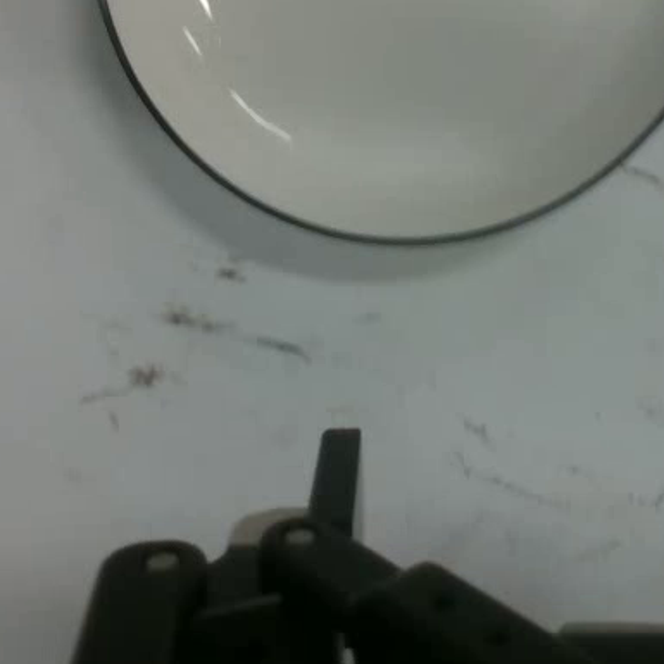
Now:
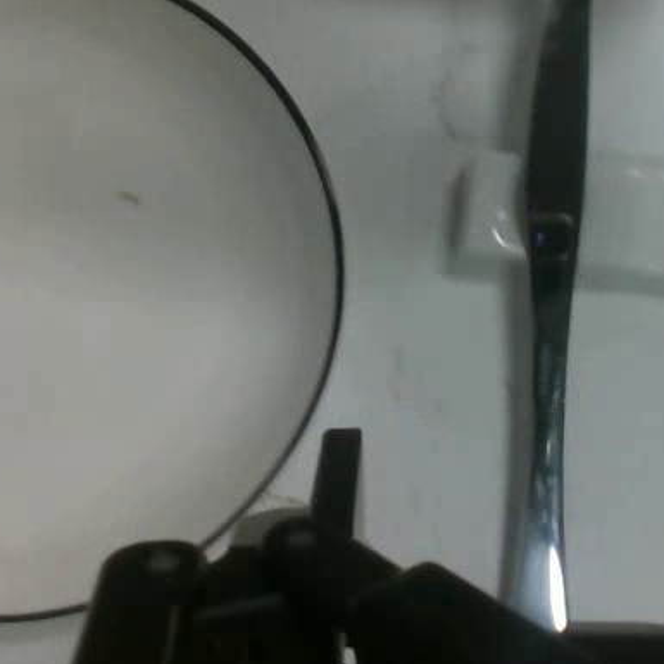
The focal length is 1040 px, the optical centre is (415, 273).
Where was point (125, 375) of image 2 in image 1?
[488, 36]
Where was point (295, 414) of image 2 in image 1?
[663, 79]
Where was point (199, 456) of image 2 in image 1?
[558, 118]
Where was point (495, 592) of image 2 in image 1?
out of view
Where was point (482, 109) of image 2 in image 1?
out of view
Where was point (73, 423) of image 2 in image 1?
[437, 80]
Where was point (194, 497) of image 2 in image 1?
[555, 155]
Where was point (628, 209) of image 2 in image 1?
out of view
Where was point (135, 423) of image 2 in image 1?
[496, 84]
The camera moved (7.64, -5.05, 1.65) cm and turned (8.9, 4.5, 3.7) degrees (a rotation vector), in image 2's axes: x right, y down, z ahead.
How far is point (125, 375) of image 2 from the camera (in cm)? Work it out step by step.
Match in image 1: (488, 36)
Lens distortion: small
With the camera's turn undone = (488, 36) rotated by (-8.9, -4.5, -3.7) degrees = (395, 200)
Shift in x = 395 - 125 = 270 px
Pixels from centre = 395 - 415 = -20 px
Depth = (focal length × move right - pixels from centre × move ahead) / shift = (1040 × 7.64 - (-20) × 1.65) / 270 = (7945.6 - (-33)) / 270 = 7978.6 / 270 = 29.6 cm
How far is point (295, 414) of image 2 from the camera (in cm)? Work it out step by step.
Match in image 1: (663, 79)
Lens distortion: small
With the camera's turn undone = (663, 79) rotated by (-8.9, -4.5, -3.7) degrees = (567, 232)
Shift in x = 567 - 295 = 272 px
Pixels from centre = 567 - 415 = 152 px
Depth = (focal length × move right - pixels from centre × move ahead) / shift = (1040 × 7.64 - 152 × 1.65) / 272 = (7945.6 - 250.8) / 272 = 7694.8 / 272 = 28.3 cm
